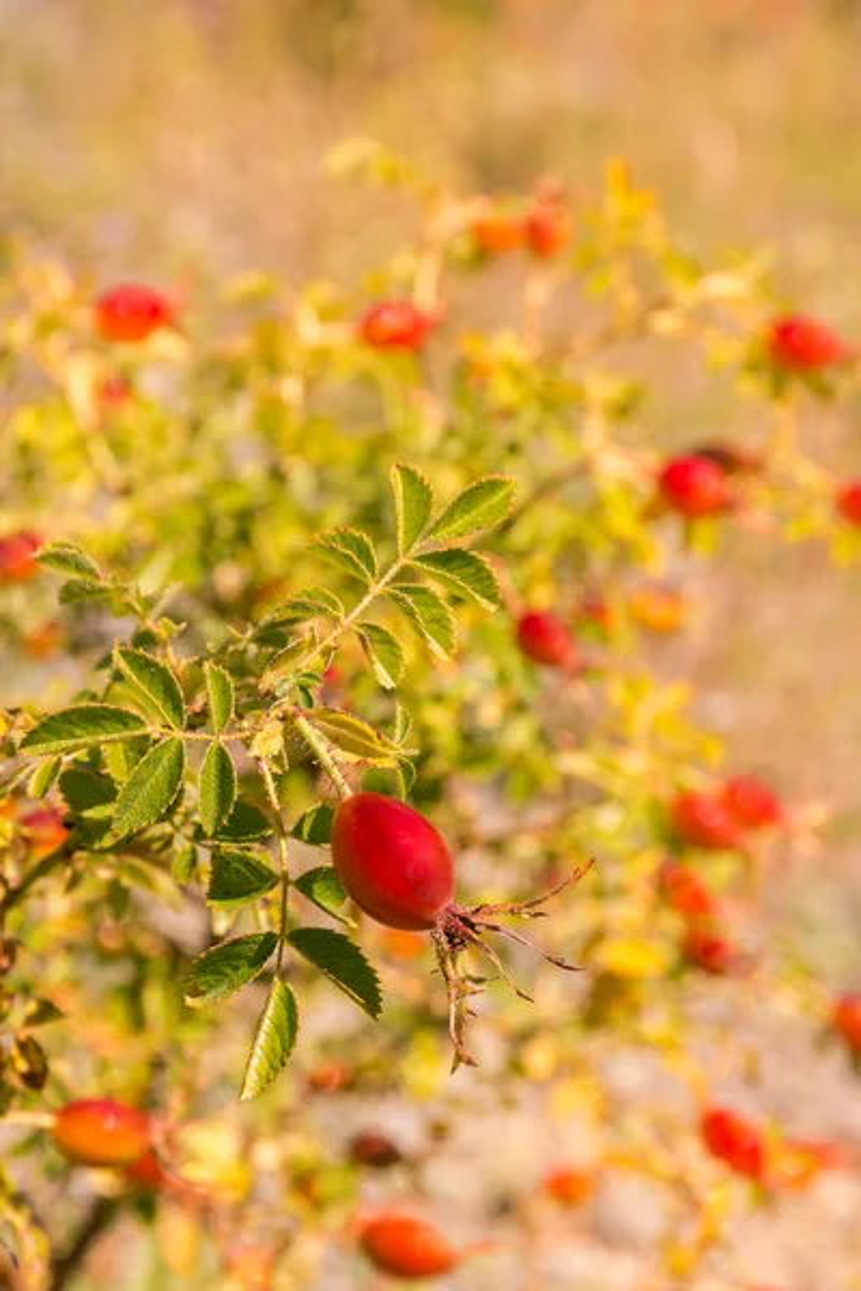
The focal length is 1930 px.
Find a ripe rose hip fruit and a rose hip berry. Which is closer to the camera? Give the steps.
Ripe rose hip fruit: pixel (392, 861), depth ≈ 22.2 cm
Rose hip berry: pixel (407, 1246), depth ≈ 39.2 cm
Compare the depths: 22.2 < 39.2
Closer: ripe rose hip fruit
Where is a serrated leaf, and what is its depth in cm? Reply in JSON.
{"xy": [82, 728], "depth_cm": 22.5}
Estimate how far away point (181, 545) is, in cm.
38.2
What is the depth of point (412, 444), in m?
0.40
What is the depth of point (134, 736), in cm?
23.1
